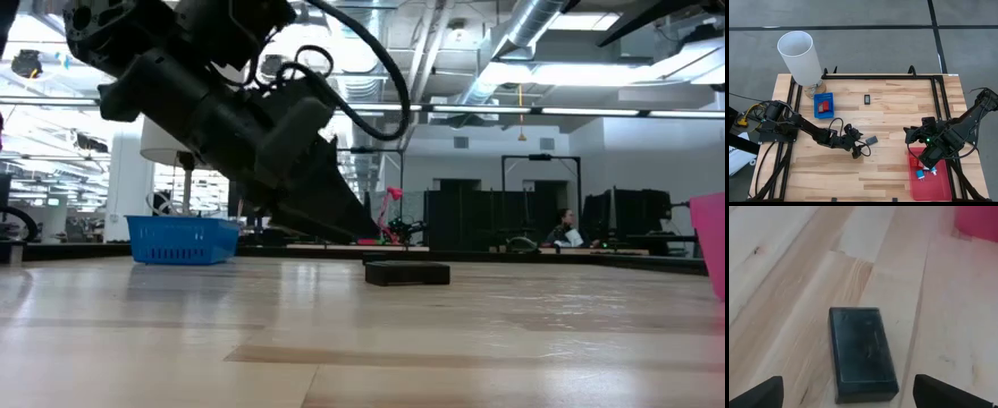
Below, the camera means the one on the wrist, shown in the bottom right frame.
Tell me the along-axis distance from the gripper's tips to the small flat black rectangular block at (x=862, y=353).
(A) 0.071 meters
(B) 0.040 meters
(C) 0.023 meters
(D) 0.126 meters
B
